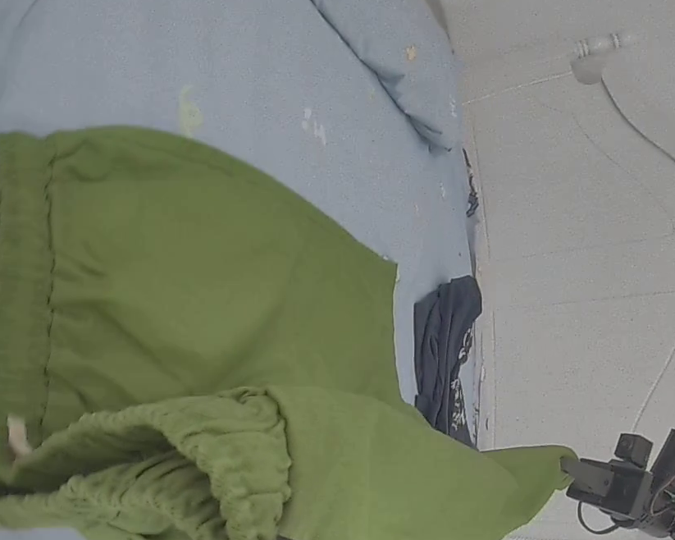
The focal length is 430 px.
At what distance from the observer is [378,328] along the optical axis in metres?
0.532

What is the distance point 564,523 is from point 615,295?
51.8 centimetres

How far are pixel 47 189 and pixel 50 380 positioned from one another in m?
0.100

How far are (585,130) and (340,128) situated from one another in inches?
35.17

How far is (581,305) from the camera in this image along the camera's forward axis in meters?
0.963

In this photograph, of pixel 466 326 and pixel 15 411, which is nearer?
pixel 15 411

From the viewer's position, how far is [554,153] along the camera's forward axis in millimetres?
1125

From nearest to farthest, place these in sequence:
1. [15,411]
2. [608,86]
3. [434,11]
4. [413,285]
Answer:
1. [15,411]
2. [413,285]
3. [608,86]
4. [434,11]

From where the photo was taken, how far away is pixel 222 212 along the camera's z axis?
1.022ft

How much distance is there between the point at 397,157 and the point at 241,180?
439mm

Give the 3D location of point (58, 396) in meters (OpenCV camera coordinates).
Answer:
(-0.130, 0.058, 0.165)

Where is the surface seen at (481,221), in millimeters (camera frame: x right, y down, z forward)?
(396, -136, 1175)

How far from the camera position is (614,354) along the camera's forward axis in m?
0.884

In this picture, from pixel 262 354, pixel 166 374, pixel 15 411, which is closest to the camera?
pixel 15 411

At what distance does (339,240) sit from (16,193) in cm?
34.8

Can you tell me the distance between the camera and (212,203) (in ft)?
0.997

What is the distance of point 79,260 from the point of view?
19.6 centimetres

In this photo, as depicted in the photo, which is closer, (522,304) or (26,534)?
(26,534)

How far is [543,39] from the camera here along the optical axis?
4.310 feet

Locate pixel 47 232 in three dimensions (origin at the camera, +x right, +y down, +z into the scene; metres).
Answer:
(-0.143, -0.022, 0.181)

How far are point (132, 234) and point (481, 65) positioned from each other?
1.434 metres

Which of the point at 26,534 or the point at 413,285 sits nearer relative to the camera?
the point at 26,534

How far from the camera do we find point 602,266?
38.01 inches
